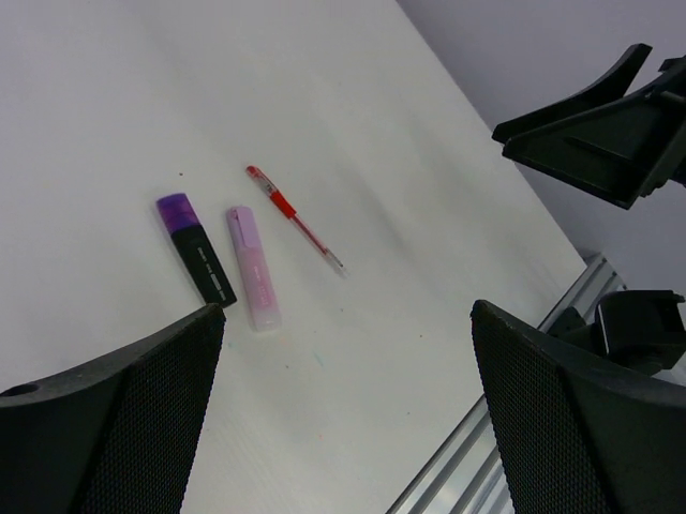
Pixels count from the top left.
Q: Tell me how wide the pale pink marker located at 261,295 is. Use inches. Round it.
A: I'd say 1 inch.
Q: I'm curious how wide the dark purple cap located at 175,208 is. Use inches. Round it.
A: Just about 1 inch.
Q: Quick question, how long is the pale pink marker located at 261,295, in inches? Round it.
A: Around 4 inches, longest side.
